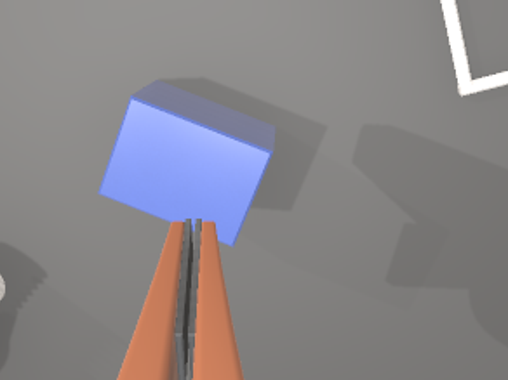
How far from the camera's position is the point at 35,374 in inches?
10.91

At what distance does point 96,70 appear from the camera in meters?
0.229

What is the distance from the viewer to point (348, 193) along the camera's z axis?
239 millimetres

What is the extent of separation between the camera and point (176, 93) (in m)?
0.219

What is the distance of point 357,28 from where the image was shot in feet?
0.715

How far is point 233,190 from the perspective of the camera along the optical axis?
7.79 inches

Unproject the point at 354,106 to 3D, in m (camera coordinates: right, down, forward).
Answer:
(0.039, -0.033, 0.228)

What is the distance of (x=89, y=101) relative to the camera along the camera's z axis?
233 millimetres

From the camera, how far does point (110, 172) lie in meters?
0.198

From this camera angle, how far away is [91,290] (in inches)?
10.28

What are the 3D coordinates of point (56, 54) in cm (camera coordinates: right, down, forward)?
(-8.0, -5.5, 22.8)
